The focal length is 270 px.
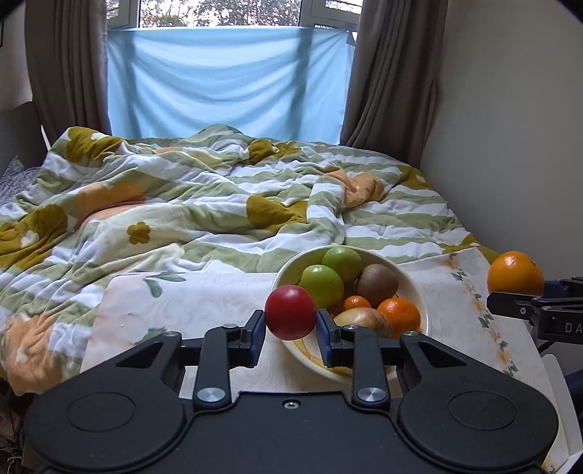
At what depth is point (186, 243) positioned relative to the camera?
2.117 ft

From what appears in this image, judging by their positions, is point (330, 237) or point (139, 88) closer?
point (330, 237)

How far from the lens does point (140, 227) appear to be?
1.989ft

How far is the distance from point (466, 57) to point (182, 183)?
4.172 feet

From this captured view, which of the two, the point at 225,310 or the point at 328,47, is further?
the point at 328,47

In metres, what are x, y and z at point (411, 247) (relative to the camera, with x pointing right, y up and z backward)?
(0.312, 0.020, -0.660)

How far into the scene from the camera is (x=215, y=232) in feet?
2.23

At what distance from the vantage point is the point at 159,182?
745 mm

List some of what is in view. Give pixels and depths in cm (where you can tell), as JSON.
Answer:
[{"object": "brown kiwi", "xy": [377, 279], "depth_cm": 31.7}, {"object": "small orange fruit", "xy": [399, 315], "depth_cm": 27.1}, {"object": "cream tablecloth", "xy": [204, 303], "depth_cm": 31.6}, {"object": "light blue cloth", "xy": [226, 84], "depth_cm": 114.0}, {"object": "big yellowish apple", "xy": [364, 319]}, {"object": "small red fruit", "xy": [290, 312], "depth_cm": 13.4}]

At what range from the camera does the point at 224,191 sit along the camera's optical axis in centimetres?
74.6

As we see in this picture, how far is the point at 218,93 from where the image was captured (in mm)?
1163

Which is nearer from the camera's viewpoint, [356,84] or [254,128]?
[356,84]

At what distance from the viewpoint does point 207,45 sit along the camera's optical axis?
3.206 ft

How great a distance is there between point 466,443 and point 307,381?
239 mm

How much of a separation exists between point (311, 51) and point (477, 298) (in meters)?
1.32

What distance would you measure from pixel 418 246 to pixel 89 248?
0.85 m

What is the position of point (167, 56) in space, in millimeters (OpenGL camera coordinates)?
(-611, 975, -970)

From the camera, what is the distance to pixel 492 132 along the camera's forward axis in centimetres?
75.5
